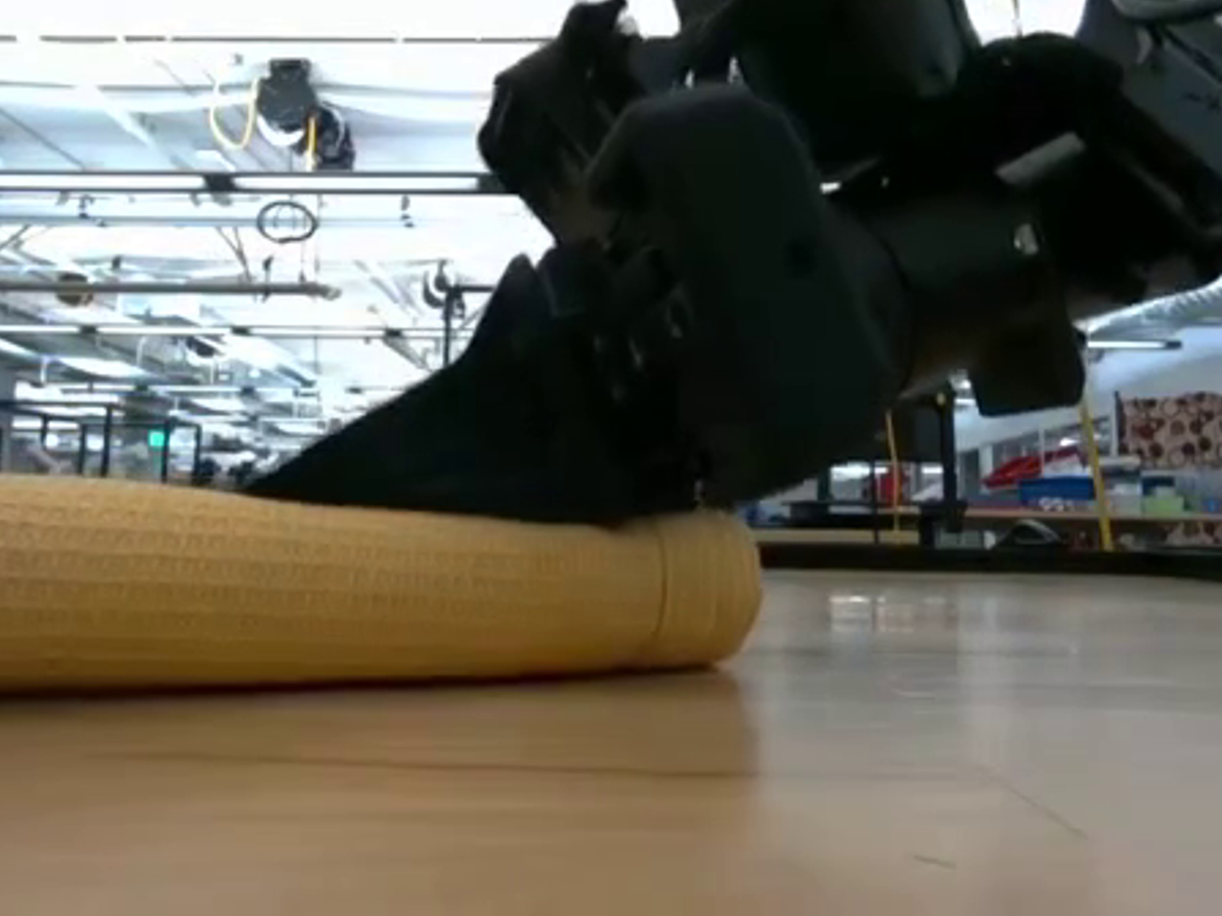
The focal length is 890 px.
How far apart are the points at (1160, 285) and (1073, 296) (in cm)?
2.4
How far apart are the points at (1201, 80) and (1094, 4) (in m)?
0.06
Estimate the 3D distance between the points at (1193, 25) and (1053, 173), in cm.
7.1
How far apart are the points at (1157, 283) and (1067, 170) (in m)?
0.04
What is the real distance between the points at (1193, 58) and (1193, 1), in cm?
2.9
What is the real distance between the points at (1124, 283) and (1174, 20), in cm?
8.5
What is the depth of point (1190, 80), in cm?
24.6
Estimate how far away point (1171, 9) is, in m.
0.26
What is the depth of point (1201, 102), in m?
0.25
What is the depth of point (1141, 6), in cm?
26.7
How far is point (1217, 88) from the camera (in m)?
0.25
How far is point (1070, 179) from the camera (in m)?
0.24
